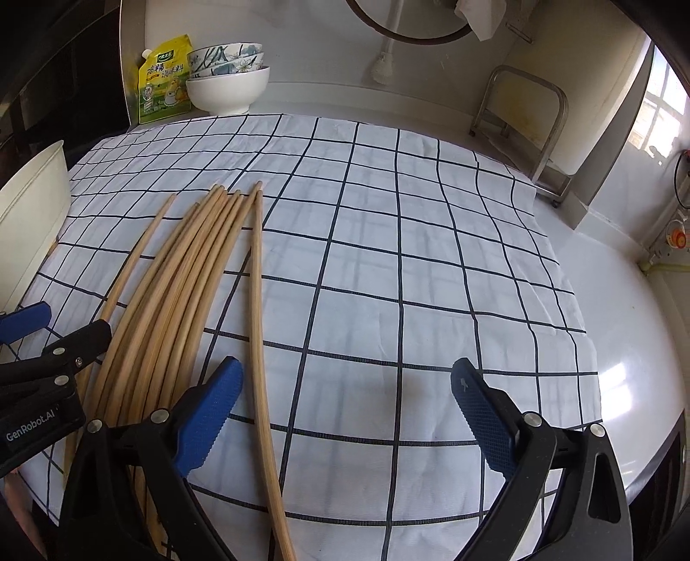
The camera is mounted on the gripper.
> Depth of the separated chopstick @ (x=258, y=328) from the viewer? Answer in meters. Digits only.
0.125
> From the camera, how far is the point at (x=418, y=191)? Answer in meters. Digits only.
0.223
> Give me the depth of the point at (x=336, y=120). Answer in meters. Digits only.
0.254
